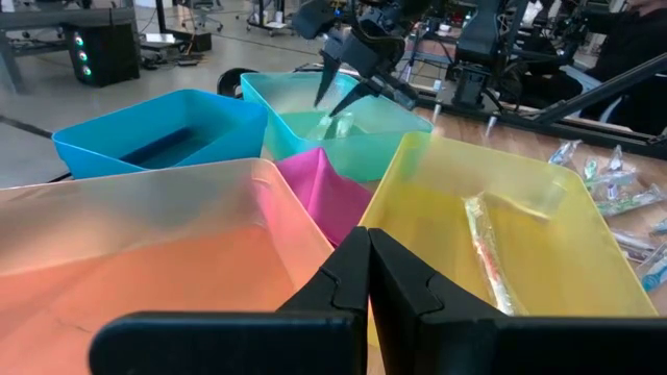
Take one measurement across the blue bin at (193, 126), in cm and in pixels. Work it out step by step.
True span ≈ 23.0 cm
Edge pixels: (55, 144), (267, 117)
Span in the image = √((267 - 55)² + (144 - 117)²) = 214 px
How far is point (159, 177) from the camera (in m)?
0.293
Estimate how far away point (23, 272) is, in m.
0.272
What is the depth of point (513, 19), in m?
0.607
